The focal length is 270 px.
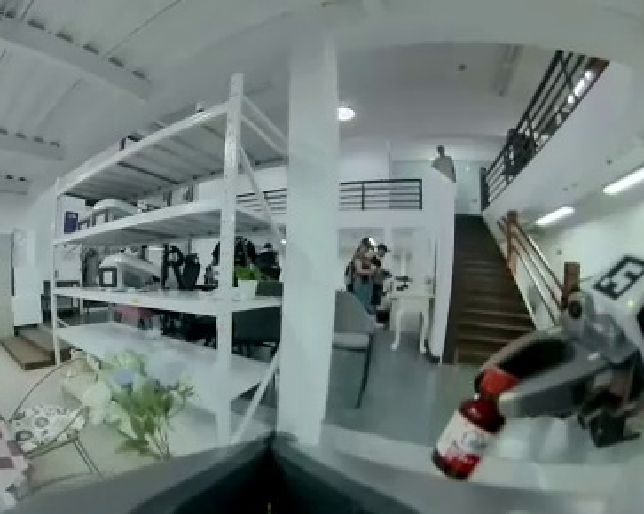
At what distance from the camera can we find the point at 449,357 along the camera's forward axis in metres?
2.930

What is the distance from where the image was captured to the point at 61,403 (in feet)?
4.382

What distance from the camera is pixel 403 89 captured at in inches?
229.49

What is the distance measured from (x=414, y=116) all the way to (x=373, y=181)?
1.990 m

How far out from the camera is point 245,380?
4.073ft

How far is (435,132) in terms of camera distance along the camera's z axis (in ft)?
23.280

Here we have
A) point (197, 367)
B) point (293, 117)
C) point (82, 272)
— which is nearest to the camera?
point (197, 367)

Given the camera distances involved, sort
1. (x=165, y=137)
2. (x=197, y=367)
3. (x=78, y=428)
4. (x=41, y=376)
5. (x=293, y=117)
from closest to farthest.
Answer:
1. (x=78, y=428)
2. (x=165, y=137)
3. (x=197, y=367)
4. (x=293, y=117)
5. (x=41, y=376)

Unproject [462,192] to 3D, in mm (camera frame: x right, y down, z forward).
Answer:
(4053, -1937, 7732)

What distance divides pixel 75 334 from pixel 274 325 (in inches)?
66.24

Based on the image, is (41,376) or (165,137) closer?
(165,137)

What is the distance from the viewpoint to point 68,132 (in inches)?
89.87

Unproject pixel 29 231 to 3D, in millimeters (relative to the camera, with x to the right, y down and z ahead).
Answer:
(-4772, -721, 2915)

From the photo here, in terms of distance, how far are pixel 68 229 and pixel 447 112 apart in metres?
8.705

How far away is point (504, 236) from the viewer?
5078 millimetres

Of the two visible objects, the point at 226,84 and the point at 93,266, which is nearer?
the point at 226,84

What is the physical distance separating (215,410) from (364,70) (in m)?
6.384

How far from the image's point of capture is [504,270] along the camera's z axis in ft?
14.659

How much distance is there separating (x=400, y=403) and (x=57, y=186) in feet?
11.079

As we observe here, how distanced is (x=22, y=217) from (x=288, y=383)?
16.863 ft

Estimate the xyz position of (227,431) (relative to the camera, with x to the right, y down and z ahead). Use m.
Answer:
(-0.378, 0.739, 0.928)

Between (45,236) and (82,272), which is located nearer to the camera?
(45,236)

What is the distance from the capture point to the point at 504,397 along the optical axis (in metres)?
0.178
